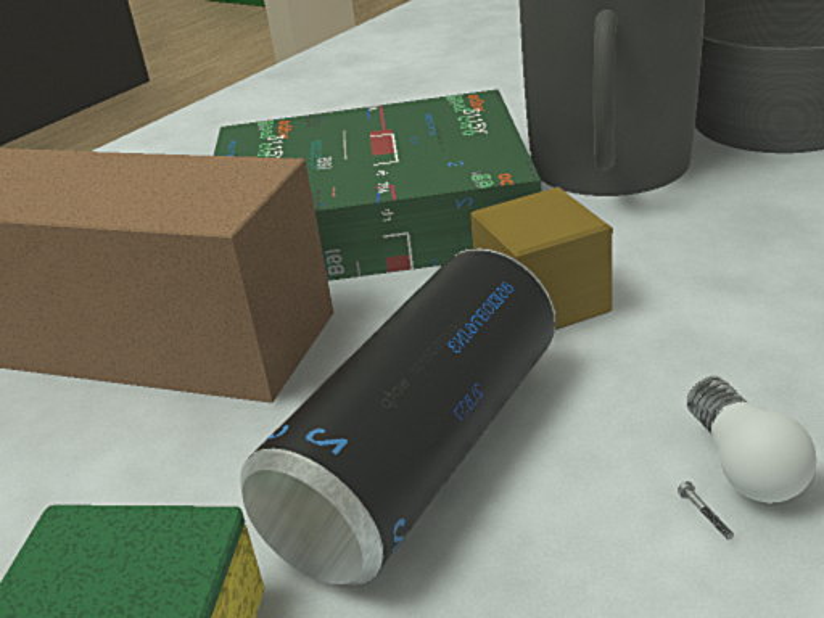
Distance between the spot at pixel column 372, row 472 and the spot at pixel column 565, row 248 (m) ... 0.148 m
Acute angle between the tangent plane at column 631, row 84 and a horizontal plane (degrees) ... 89 degrees
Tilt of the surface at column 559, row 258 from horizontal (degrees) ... 90 degrees
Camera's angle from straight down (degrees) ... 57 degrees
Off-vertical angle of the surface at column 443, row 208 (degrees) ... 0 degrees
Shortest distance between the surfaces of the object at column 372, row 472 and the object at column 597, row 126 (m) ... 0.117 m
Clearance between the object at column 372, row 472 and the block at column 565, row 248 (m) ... 0.011 m
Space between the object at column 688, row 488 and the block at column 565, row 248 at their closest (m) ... 0.104 m
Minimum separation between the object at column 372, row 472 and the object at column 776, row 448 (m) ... 0.056 m
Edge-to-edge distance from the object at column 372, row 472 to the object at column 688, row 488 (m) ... 0.066 m
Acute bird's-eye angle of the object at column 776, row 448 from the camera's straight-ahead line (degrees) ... 14 degrees
